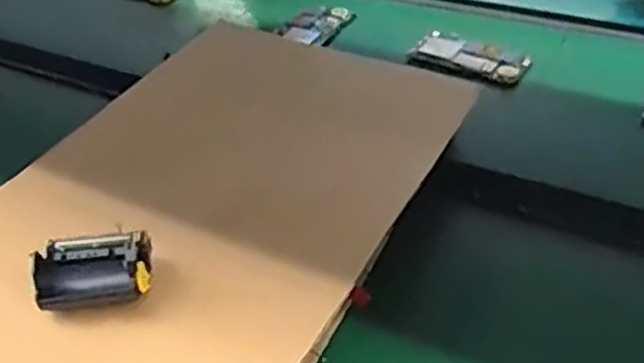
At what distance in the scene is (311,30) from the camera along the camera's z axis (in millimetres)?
855

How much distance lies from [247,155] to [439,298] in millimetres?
192

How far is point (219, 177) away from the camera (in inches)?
23.14

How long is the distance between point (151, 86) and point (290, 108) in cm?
12.3

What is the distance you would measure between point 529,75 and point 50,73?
2.296 ft

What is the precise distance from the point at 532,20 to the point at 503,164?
23.8 cm

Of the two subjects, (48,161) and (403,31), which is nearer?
(48,161)

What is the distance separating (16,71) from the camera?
1.06 m

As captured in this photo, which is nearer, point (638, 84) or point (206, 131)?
point (206, 131)

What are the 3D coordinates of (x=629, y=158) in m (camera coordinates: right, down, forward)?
(0.294, -0.023, 0.716)

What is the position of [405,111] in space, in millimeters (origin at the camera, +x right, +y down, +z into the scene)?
(71, -61, 623)

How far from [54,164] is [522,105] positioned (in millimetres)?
458

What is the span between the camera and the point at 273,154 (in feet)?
1.98

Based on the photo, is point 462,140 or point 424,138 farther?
point 462,140

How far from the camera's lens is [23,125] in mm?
1157

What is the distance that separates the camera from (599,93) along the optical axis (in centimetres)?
74.1

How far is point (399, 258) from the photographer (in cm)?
60.1

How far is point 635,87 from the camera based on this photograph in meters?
0.74

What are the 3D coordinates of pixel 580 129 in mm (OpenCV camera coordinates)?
(252, -52, 725)

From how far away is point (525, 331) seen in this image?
55.6 cm

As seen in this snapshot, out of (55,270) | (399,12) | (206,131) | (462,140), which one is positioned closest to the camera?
(55,270)

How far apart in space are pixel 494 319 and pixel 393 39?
1.692 feet

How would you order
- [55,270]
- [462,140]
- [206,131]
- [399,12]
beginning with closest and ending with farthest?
[55,270], [206,131], [462,140], [399,12]
